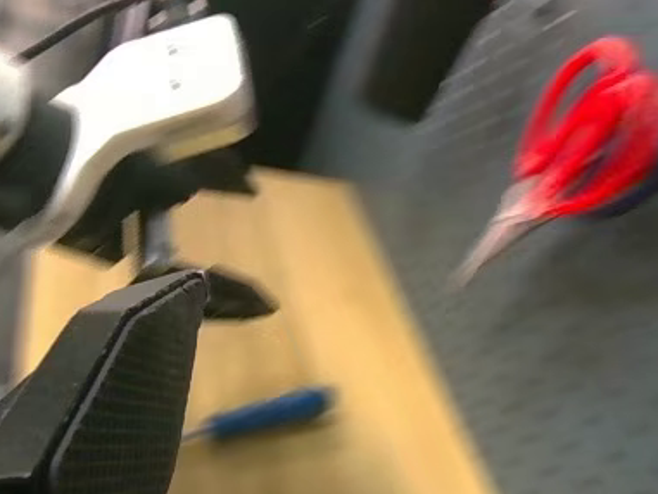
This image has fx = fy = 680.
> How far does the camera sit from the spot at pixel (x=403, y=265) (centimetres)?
57.6 centimetres.
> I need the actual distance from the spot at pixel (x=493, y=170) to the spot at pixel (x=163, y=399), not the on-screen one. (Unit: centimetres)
40.8 centimetres.
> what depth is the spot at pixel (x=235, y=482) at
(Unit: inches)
15.7 inches.
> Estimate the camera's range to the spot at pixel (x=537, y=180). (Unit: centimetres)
37.8 centimetres.
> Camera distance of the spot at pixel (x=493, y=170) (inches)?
18.4 inches.
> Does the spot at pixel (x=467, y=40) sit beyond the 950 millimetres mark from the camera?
Nope.
